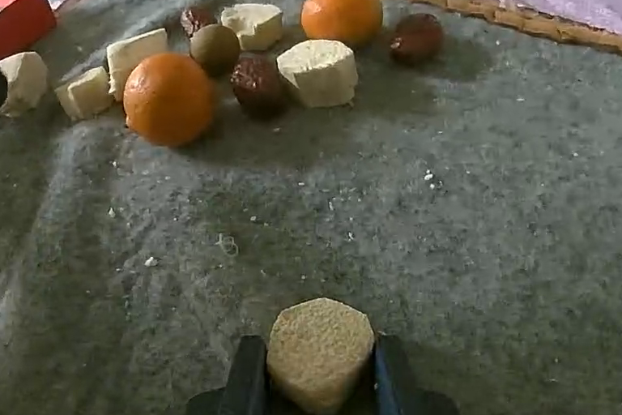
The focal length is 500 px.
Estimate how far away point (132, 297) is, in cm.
14.6
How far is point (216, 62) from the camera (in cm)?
19.9
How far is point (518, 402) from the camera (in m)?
0.116
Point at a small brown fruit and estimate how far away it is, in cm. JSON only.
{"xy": [258, 87], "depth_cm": 18.0}
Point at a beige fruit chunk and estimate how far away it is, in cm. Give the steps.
Position in the image: (321, 340)
Edge pixels: (291, 399), (340, 302)
Size in pixels = √((340 - 291)² + (399 - 302)²) = 109 px
Physical size ≈ 2.7 cm
Depth = focal length · physical size / size in pixels = 500 · 2.7 / 109 = 12.4 cm
